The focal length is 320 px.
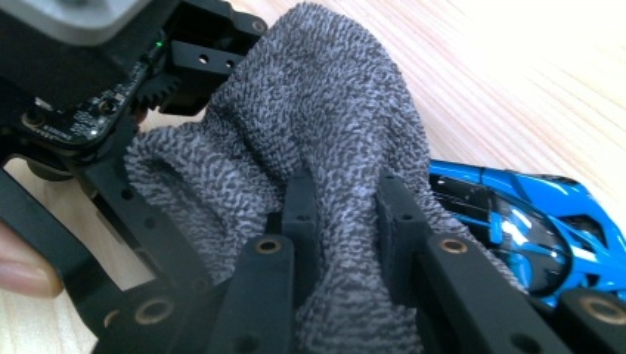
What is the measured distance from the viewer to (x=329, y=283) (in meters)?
0.069

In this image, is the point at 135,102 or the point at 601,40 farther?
the point at 601,40

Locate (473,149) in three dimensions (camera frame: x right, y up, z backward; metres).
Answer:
(0.084, 0.014, -0.167)

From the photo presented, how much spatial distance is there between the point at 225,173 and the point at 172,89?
0.155 ft

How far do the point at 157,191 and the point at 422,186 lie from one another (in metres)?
0.076

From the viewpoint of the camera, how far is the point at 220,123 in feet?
0.322

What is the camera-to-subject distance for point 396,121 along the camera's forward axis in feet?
0.300

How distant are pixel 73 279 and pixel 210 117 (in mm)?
56

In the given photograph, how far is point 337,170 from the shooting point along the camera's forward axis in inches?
3.14

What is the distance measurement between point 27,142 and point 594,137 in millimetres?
238

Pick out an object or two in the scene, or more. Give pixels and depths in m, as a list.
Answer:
- grey terry cloth [325,109]: 0.087 m
- blue toy car [530,213]: 0.124 m

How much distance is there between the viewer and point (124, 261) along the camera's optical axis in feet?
0.480

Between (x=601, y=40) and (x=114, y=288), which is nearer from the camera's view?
(x=114, y=288)

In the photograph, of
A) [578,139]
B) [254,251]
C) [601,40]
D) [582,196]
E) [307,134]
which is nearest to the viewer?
[254,251]

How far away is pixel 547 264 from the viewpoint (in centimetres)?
11.5

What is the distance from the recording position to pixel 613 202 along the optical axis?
0.492ft

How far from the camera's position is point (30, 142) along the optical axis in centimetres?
8.4

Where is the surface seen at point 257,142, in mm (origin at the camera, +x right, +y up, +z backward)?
(-16, 10, -93)
